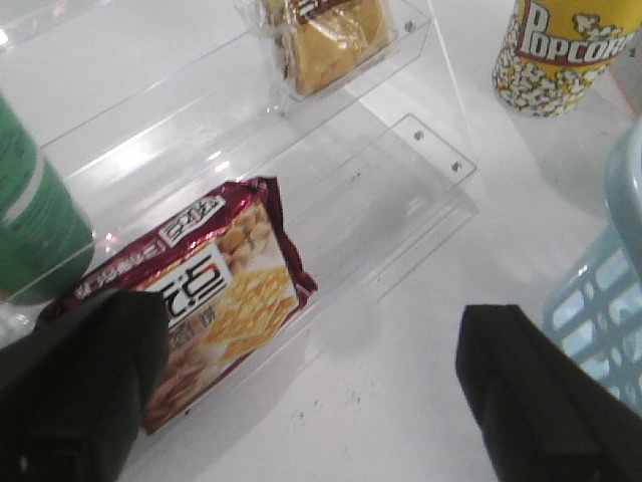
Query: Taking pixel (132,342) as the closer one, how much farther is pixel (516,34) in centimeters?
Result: 34.2cm more distance.
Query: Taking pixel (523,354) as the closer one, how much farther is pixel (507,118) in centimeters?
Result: 39.0cm more distance.
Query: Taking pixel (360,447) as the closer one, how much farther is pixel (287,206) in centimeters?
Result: 9.3cm more distance.
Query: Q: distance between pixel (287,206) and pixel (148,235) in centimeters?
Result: roughly 16.4cm
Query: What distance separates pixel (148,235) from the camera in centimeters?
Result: Depth: 27.6cm.
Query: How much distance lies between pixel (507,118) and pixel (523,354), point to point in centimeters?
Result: That's roughly 43.2cm.
